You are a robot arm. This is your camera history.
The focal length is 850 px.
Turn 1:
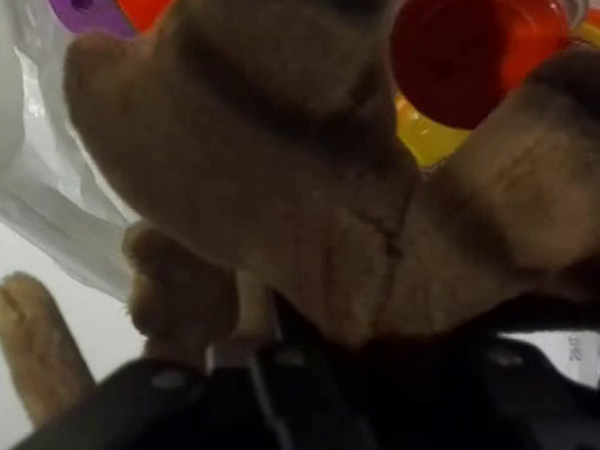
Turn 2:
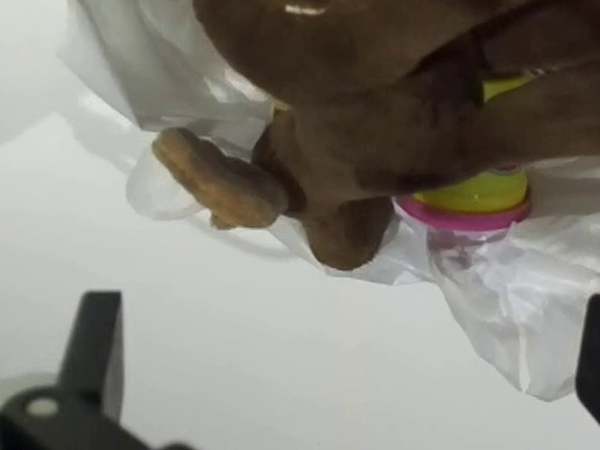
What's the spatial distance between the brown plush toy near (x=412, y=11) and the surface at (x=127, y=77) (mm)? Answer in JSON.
{"value_mm": 142}
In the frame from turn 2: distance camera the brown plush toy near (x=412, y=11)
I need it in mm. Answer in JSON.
{"value_mm": 188}
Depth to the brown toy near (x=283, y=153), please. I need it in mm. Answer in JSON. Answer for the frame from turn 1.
{"value_mm": 134}
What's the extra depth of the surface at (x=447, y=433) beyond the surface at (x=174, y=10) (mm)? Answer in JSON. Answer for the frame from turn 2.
{"value_mm": 160}
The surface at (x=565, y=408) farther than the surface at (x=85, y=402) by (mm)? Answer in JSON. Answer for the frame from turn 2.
{"value_mm": 328}
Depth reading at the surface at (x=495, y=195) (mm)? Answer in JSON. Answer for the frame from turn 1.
{"value_mm": 128}
